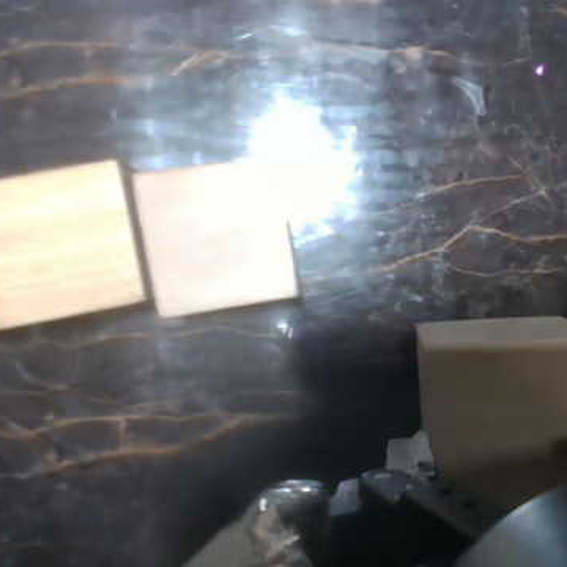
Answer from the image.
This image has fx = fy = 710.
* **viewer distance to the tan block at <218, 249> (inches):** 9
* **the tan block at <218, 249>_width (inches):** 2
